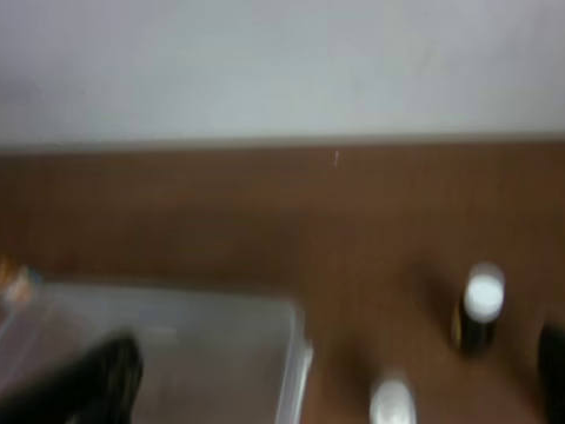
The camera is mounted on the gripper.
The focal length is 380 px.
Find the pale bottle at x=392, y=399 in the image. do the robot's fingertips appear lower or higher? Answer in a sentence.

In the image, the robot's fingertips appear higher than the pale bottle at x=392, y=399.

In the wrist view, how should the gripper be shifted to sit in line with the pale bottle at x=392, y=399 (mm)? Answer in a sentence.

Move 51 millimeters right and 175 millimeters down to align with the pale bottle at x=392, y=399.

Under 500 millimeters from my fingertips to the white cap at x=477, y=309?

yes

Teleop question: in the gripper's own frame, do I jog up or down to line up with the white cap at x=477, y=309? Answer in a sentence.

In the end effector's frame, the vertical direction toward the white cap at x=477, y=309 is down.

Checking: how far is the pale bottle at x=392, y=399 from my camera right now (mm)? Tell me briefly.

284 millimeters, roughly.

